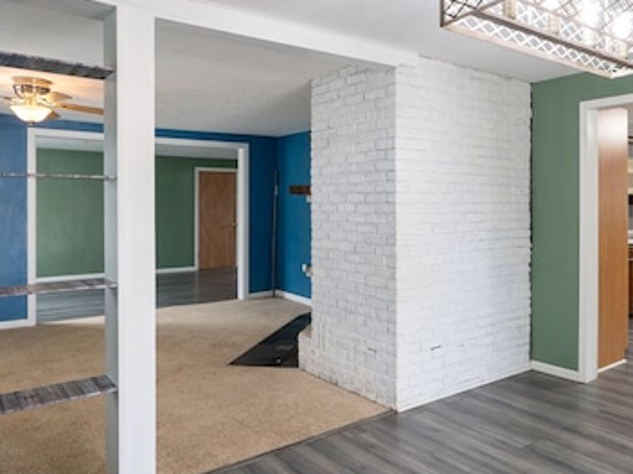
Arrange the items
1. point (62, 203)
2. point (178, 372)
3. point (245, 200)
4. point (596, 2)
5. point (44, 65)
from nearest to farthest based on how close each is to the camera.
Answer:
point (596, 2) < point (44, 65) < point (178, 372) < point (245, 200) < point (62, 203)

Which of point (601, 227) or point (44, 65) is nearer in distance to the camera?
point (44, 65)

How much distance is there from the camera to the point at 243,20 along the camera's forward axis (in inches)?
108

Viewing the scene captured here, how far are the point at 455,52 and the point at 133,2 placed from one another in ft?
6.41

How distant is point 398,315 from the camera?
346 cm

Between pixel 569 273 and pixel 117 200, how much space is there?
10.5 ft

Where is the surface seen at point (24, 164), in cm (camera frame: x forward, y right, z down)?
(628, -319, -83)

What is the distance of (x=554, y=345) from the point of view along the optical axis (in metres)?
4.04

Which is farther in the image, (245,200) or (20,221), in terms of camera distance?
(245,200)

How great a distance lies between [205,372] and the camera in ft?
14.8

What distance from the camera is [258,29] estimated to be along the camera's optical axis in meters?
2.80

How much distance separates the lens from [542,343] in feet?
13.6

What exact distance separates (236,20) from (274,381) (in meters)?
2.67

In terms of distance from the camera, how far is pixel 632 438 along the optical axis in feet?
9.50

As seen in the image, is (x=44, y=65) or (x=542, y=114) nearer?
(x=44, y=65)

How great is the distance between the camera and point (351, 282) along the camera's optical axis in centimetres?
384

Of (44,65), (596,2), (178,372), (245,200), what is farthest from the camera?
(245,200)

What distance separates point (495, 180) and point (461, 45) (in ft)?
3.89

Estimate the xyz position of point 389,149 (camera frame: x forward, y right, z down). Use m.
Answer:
(3.45, 0.50, -0.59)

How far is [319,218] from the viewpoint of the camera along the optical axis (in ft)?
13.7

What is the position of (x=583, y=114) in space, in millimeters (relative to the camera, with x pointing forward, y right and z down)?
(3710, 2018, -930)

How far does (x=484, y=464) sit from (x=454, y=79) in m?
2.51

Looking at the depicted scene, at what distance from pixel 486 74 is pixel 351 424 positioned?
2.67 meters
